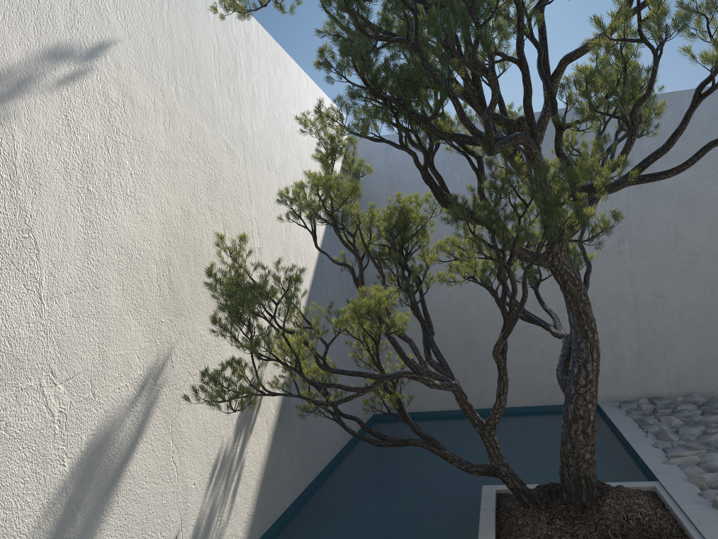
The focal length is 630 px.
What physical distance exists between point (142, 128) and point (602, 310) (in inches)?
181

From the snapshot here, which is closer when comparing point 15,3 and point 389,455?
point 15,3

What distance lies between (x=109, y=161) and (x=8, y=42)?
20.4 inches

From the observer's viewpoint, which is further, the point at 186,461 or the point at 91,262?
the point at 186,461

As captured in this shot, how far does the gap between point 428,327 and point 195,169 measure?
1.48 metres

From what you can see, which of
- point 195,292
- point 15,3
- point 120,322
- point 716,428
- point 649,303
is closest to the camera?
point 15,3

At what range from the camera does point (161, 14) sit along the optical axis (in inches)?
112

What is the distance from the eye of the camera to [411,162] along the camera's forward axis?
621 cm

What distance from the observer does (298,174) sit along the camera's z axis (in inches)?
181

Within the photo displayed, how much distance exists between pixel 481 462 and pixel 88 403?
10.2ft

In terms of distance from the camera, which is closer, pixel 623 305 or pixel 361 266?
pixel 361 266

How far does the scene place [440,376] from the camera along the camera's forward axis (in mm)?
3142

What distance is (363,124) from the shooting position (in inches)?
95.8

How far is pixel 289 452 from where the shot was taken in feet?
12.4

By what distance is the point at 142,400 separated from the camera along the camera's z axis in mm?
2327

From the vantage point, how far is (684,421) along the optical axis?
471 cm

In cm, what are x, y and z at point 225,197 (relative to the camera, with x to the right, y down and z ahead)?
(-69, -37, 329)

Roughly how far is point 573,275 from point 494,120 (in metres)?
0.88

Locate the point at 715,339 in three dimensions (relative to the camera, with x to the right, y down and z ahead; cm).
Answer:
(320, 63, 559)

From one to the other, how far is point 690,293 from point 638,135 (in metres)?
2.60

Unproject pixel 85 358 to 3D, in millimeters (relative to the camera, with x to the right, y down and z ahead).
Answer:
(-898, 292, 2042)

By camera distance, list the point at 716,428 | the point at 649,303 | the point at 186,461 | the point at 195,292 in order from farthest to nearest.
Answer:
the point at 649,303
the point at 716,428
the point at 195,292
the point at 186,461

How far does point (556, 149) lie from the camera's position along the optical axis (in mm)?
2716
